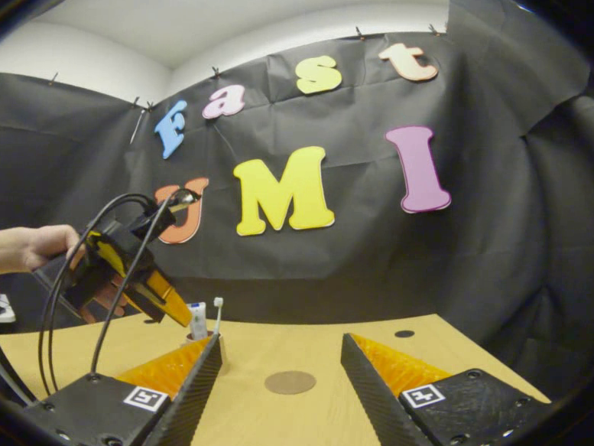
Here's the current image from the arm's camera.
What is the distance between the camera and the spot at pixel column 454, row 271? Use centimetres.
62.5
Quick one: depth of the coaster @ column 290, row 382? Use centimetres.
36.3
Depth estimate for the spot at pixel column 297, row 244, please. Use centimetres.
80.9
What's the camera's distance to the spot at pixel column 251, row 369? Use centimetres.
41.9
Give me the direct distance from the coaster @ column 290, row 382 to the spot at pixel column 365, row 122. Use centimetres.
87.7
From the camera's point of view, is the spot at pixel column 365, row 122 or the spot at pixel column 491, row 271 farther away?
spot at pixel column 365, row 122
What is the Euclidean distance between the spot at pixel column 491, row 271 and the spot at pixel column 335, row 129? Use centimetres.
75.0
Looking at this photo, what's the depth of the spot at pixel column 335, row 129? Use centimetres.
81.5
